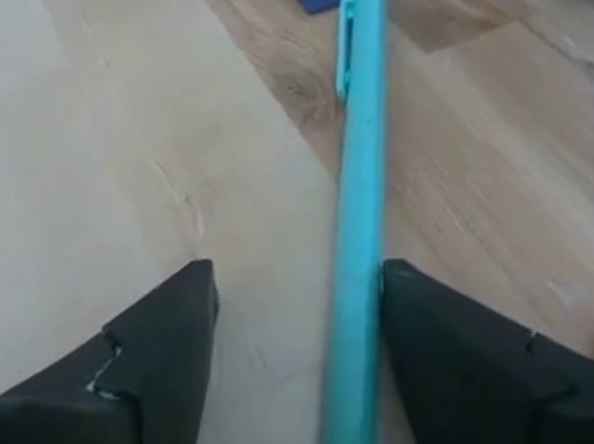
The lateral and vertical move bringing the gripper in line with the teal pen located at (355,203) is 0.004 meters to the right and 0.029 meters up.
